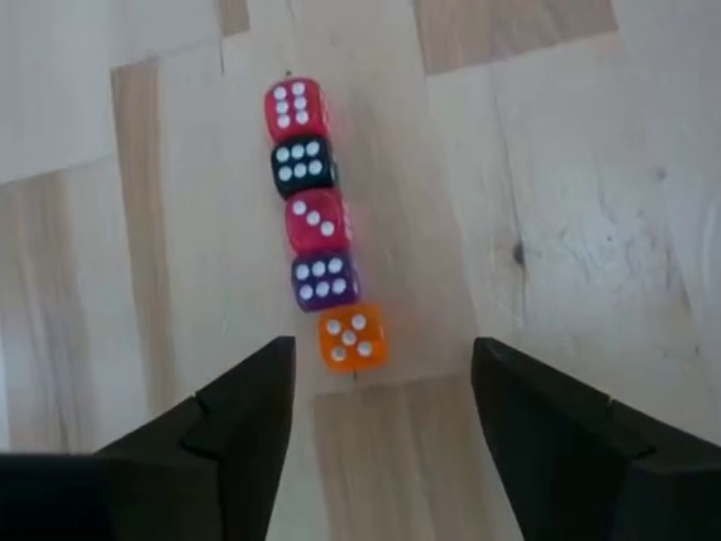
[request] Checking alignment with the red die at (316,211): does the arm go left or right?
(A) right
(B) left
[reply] B
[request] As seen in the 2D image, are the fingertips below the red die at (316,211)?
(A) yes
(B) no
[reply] A
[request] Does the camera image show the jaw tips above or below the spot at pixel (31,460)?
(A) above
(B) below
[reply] A
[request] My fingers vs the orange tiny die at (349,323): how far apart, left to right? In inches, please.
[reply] 0.4 in to the left.
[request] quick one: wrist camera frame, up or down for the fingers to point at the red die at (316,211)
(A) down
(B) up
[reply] B
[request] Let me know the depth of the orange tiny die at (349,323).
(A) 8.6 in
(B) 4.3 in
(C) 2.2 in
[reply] B
